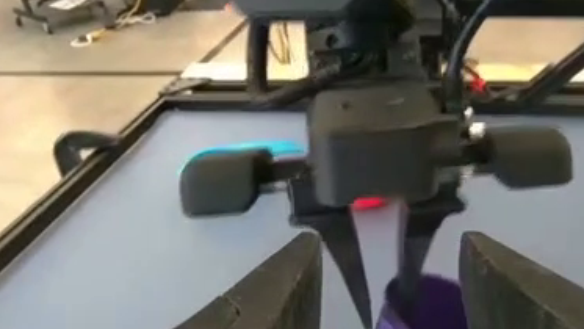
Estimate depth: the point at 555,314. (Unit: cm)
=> 6.5 cm
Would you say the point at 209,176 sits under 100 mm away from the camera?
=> no
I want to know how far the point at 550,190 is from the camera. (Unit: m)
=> 0.479 m
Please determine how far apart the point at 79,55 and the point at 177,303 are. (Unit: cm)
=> 360.5 cm
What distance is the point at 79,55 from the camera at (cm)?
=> 364.9 cm
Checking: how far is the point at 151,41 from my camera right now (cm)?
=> 371.0 cm
